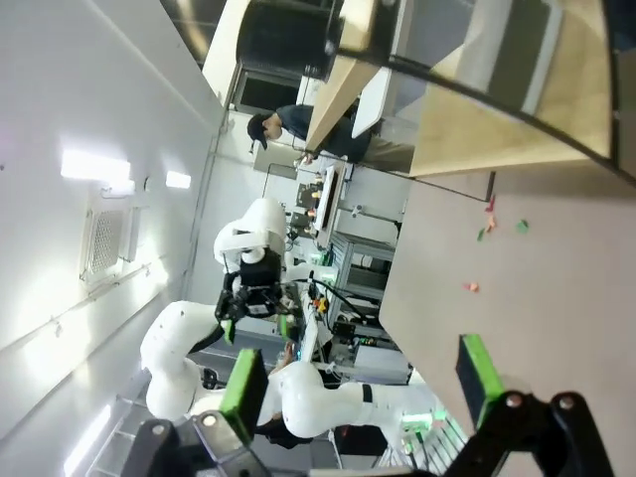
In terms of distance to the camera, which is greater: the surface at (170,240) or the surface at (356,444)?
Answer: The surface at (170,240).
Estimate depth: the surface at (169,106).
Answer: Approximately 10.9 ft.
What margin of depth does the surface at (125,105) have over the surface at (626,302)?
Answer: Approximately 7.1 ft.
